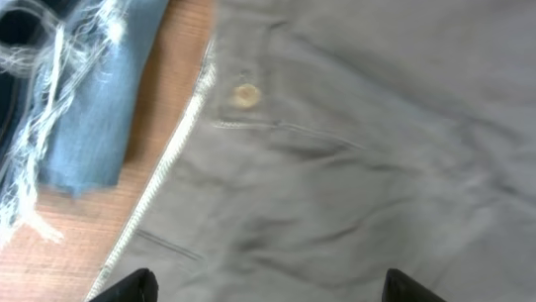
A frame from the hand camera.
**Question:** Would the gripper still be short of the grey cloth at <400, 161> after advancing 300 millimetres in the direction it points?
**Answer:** No

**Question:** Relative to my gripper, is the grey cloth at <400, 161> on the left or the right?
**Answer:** right

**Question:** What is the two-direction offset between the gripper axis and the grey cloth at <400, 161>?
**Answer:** 100 millimetres to the right, then 32 millimetres down

